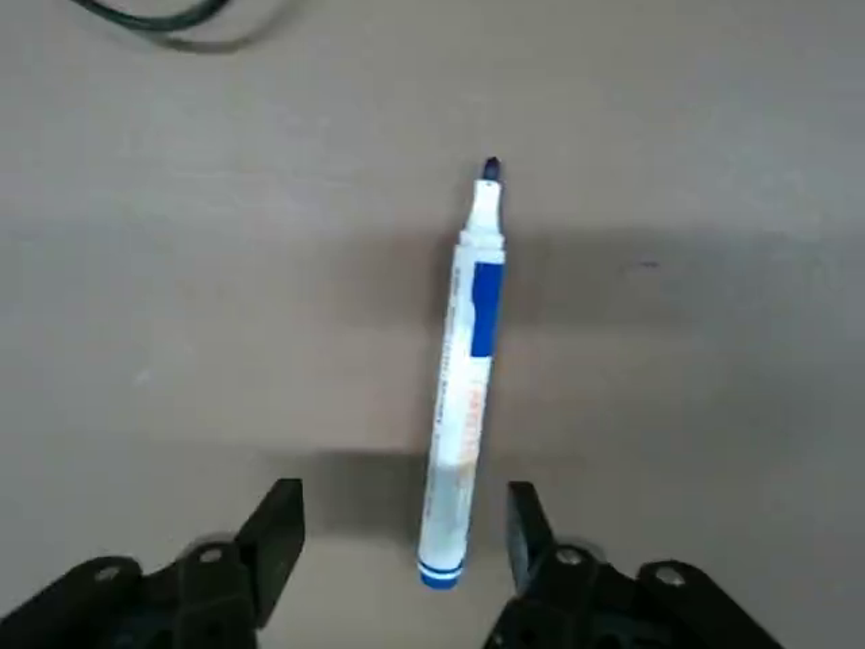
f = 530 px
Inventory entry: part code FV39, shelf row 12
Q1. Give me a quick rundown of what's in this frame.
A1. An uncapped white marker with blue accents and a dark tip lies on a plain greyish-beige surface. Two black gripper fingers come in from the bottom corners, and a bit of dark green cable or cord shows at the top left. There are some soft shadows across the surface.

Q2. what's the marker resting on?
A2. It's lying on a flat greyish-beige surface.

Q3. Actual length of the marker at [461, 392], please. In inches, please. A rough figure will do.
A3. 5

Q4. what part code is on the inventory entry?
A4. Part code FV39

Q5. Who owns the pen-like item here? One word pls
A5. Unknown

